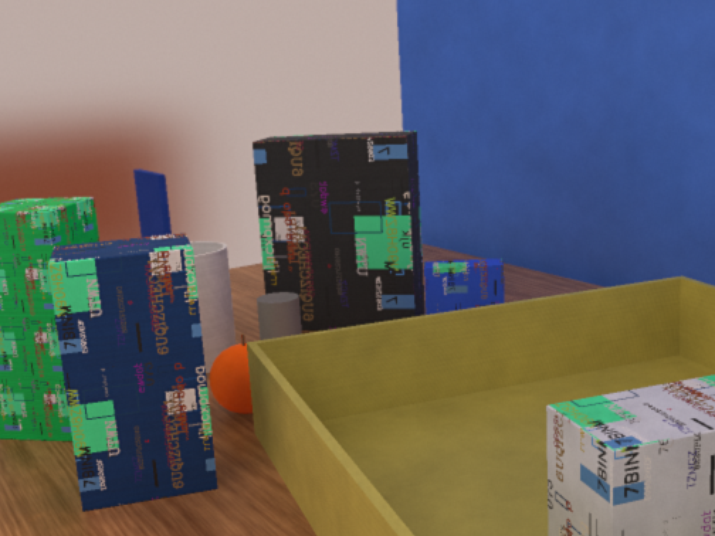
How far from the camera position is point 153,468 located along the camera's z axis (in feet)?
2.036

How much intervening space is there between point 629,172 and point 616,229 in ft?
0.237

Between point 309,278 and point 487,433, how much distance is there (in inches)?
13.64

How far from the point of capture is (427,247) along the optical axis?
4.585 ft

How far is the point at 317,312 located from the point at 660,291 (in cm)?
35.8

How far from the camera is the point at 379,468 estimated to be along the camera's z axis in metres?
0.644

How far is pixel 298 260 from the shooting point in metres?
0.983

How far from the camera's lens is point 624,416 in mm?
459

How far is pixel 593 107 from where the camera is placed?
1.102 meters

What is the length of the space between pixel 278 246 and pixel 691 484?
0.611m

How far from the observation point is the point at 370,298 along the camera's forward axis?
97.4 cm

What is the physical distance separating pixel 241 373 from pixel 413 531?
9.36 inches

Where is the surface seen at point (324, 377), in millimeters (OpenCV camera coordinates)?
(-26, 87, 731)

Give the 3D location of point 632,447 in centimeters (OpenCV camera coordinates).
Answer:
(12.7, 8.3, 42.5)

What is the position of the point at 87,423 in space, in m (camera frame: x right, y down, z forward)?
(-0.176, 0.101, 0.603)

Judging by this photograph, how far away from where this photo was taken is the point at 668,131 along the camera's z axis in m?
1.012

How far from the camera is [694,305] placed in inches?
31.87
